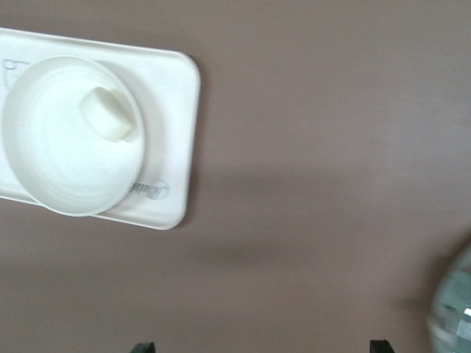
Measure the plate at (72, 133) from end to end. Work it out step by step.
Real size: about 20.0 cm
Endpoints: (73, 56), (73, 215)
Apparent size = 215 - 56 = 159 px
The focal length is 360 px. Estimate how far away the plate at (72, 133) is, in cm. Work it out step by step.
Depth = focal length * real size / apparent size = 360 * 20.0 / 159 = 45.3 cm
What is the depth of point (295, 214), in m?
0.45
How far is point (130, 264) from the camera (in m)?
0.49
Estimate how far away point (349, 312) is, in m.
0.46
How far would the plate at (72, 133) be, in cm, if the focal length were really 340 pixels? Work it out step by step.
Depth = focal length * real size / apparent size = 340 * 20.0 / 159 = 42.8 cm
